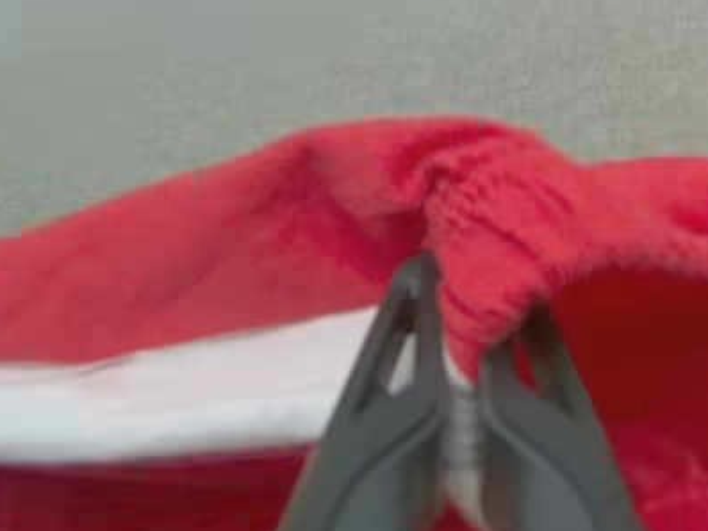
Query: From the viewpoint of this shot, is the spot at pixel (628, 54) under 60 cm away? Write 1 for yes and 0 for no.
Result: 1
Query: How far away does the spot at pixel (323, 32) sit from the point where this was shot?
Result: 35.4 cm
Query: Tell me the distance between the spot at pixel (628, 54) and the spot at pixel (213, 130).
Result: 14.3 cm
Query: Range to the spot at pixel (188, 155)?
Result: 30.0 cm
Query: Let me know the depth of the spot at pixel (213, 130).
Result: 31.1 cm
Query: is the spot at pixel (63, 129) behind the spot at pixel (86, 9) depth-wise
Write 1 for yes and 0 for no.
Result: 0
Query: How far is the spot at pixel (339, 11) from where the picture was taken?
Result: 37.0 cm
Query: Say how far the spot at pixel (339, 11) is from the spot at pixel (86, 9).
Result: 49.1 cm
